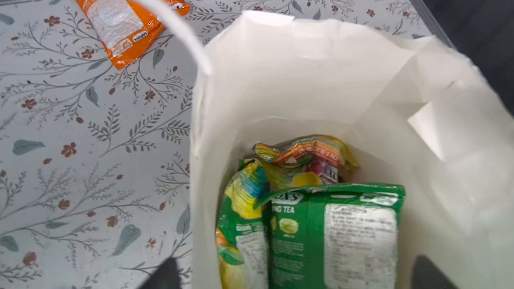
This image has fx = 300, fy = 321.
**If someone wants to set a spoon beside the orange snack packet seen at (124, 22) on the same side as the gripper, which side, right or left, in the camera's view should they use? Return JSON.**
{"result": "right"}

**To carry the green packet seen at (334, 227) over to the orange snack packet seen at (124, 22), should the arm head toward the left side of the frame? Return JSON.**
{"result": "yes"}

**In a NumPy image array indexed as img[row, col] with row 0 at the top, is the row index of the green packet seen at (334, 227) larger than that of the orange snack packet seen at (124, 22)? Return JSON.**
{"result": "yes"}

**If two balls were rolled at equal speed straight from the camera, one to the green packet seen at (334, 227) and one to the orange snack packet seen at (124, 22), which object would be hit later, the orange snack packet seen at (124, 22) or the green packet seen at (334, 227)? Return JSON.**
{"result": "the orange snack packet"}

